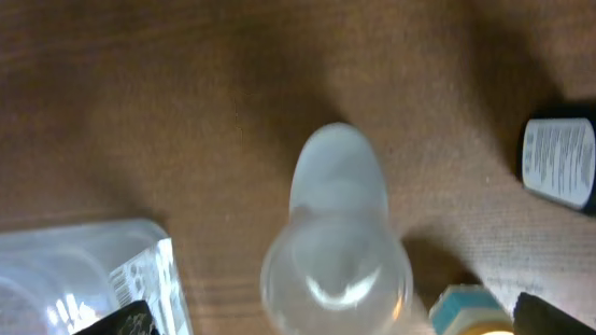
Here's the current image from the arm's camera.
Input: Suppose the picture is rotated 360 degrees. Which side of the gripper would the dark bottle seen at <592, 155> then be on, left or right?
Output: right
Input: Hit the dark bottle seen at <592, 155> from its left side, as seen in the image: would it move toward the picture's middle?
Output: no
